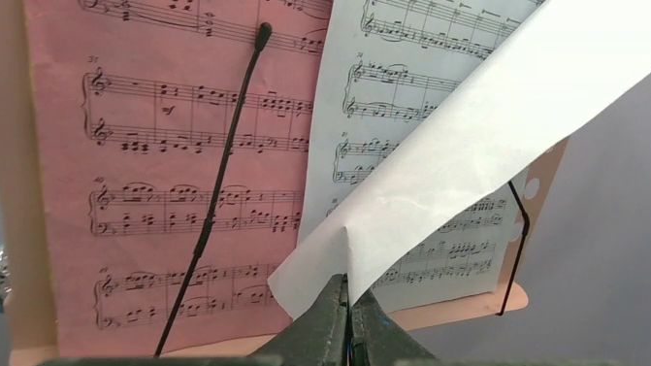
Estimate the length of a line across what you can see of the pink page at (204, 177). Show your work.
Actual span: about 12.9 cm
Edges: (42, 177), (304, 177)
Apparent span = 304 - 42 = 262 px
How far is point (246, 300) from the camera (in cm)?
26.3
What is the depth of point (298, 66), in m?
0.23
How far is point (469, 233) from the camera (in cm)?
35.2
